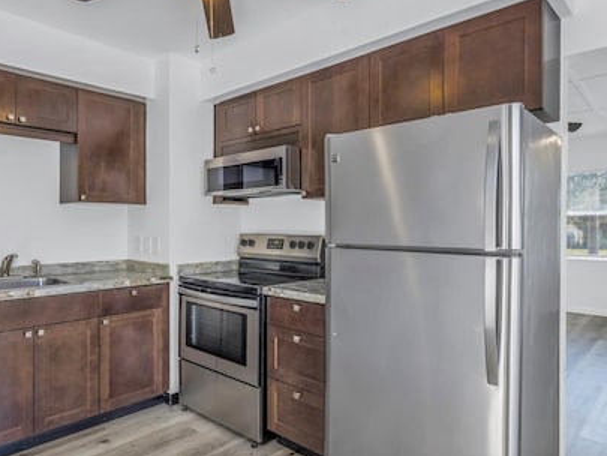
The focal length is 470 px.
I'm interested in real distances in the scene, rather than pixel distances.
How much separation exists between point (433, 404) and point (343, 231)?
30.9 inches

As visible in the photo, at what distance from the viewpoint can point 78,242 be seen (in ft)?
10.7

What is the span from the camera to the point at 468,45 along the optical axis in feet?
7.64

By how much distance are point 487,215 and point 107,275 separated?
252 cm

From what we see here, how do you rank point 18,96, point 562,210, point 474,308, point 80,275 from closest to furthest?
point 474,308, point 562,210, point 18,96, point 80,275

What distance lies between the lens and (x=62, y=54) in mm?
2852

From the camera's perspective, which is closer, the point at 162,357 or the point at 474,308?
the point at 474,308

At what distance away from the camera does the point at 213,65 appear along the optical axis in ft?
11.1

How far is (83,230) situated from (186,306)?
39.6 inches

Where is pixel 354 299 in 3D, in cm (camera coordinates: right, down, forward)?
(21, 32, 208)

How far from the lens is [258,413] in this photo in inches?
105

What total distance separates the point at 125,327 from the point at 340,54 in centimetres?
213

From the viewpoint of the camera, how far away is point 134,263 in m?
3.50

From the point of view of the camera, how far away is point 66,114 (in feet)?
9.59

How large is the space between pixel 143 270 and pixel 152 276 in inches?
14.5

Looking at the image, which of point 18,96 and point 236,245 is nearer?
point 18,96

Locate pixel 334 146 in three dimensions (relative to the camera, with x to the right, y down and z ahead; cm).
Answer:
(13, -37, 219)

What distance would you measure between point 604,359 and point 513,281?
12.6 feet

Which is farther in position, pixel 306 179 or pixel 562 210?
pixel 306 179

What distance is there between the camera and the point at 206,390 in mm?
2976

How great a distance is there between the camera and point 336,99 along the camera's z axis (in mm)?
2830

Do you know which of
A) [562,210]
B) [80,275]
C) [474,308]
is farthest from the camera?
[80,275]

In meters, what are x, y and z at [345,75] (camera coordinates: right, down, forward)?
(0.22, -0.87, 2.79)
